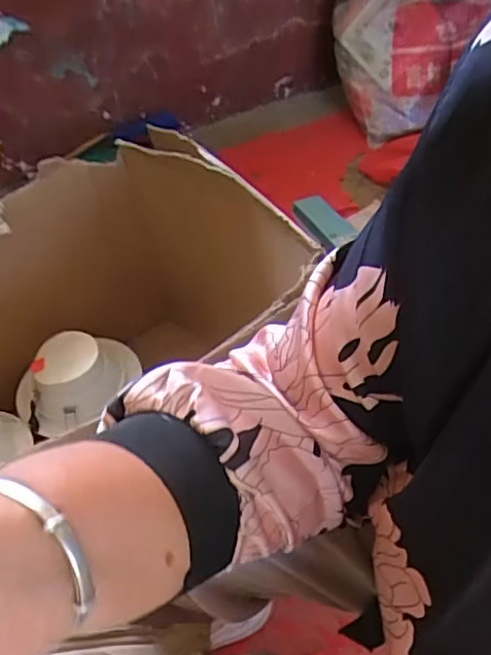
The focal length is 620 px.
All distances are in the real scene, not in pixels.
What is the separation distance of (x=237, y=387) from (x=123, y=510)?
9.2 cm

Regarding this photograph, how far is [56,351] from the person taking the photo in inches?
37.67

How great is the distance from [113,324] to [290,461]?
871 millimetres

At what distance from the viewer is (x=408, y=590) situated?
304mm

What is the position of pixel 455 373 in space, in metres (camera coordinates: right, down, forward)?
(0.079, 0.017, 0.225)

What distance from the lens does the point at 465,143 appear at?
202 millimetres

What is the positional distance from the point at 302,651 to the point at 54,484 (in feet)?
2.154

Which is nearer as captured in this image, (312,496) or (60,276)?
(312,496)

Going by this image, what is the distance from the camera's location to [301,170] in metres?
1.529

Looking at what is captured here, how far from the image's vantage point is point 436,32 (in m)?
1.426

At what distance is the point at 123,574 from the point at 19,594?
4.1cm

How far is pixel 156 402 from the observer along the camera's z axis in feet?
0.973

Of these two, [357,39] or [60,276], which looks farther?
[357,39]

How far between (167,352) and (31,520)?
3.190ft

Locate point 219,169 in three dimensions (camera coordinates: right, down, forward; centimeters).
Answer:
(-3.1, -20.6, 83.4)

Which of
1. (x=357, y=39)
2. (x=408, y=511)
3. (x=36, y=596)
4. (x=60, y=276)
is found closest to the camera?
(x=36, y=596)

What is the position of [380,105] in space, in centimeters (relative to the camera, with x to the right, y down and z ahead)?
(33.6, -54.6, 152.4)

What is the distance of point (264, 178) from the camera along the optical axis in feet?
5.023

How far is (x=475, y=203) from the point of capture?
7.96 inches

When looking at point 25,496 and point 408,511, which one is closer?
point 25,496

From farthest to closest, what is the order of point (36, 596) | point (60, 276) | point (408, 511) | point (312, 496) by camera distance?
point (60, 276) → point (312, 496) → point (408, 511) → point (36, 596)

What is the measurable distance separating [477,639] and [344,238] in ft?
3.420

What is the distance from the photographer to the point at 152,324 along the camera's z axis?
118.1cm
